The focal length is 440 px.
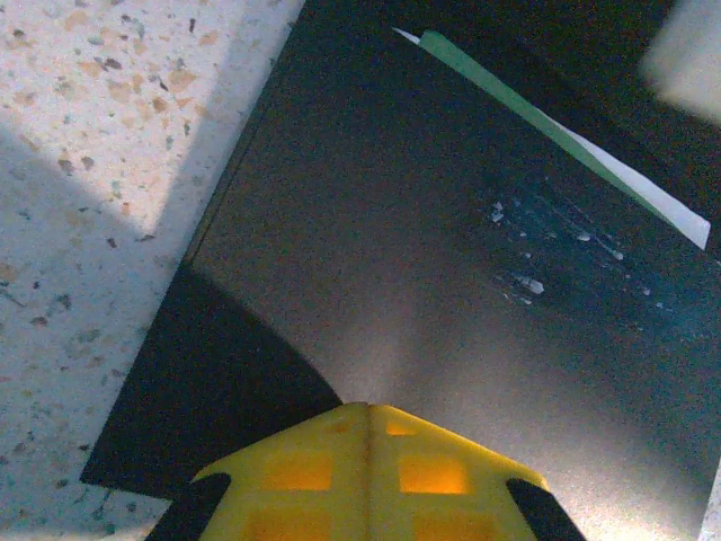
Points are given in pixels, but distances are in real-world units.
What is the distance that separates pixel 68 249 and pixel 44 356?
18 millimetres

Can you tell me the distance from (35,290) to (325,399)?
5.6 centimetres

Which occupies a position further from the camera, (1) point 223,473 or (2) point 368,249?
(2) point 368,249

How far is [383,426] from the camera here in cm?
8.0

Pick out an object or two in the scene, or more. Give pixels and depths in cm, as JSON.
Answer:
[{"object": "envelope", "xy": [428, 259], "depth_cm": 10.2}, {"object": "letter", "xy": [563, 141], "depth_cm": 12.1}]

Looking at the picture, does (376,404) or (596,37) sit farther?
(596,37)

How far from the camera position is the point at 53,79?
0.073 m

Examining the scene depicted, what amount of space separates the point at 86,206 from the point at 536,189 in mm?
103

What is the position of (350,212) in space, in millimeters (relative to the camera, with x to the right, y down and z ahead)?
(-2, -12, 94)

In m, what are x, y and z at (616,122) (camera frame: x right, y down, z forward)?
(0.077, -0.044, 0.130)

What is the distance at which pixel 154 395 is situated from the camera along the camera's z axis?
0.257ft

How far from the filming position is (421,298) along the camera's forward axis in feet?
0.332

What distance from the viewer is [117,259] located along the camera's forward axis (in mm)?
77

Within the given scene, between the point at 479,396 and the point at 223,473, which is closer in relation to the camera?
the point at 223,473

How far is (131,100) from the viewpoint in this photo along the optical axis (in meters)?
0.078

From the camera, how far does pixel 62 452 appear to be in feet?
0.238

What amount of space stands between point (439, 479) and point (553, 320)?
6.3 centimetres

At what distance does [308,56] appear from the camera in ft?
0.299
